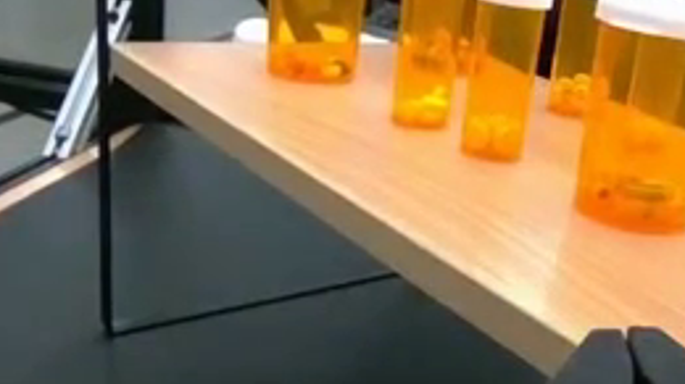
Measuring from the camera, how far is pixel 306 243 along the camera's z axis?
23.06 inches

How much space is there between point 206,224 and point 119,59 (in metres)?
0.214

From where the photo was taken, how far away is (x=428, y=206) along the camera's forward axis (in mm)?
250

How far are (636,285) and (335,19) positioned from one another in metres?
0.211

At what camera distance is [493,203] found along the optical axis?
0.257 m

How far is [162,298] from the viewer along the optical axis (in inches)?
19.69

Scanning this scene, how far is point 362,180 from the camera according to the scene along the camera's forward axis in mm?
267

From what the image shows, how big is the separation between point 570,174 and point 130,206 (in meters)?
0.394

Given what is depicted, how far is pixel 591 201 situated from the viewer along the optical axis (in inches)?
9.99

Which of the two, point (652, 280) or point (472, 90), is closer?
point (652, 280)

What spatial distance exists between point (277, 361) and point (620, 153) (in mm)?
250

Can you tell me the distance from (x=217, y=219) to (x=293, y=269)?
0.292 feet

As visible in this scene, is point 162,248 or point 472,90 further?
point 162,248

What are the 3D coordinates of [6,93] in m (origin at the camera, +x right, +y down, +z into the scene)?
(-0.286, -0.086, 0.836)

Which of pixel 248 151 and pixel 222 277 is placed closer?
pixel 248 151

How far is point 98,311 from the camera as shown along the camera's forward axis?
484 mm

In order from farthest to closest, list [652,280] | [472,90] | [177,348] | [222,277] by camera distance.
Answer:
[222,277] > [177,348] > [472,90] > [652,280]

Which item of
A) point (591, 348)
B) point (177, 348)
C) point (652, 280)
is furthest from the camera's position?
point (177, 348)

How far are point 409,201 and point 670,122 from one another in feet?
0.260

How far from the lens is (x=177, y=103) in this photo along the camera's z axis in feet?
1.147

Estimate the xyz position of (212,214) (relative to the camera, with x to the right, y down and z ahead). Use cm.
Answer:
(-8.6, 1.6, 62.2)

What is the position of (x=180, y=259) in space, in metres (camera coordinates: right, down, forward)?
(-0.094, 0.041, 0.550)

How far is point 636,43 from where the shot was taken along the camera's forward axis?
0.754ft
